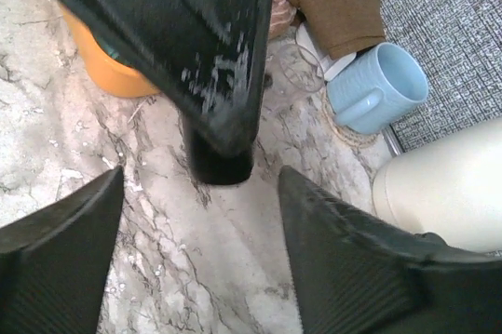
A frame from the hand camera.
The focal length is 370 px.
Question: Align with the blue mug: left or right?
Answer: right

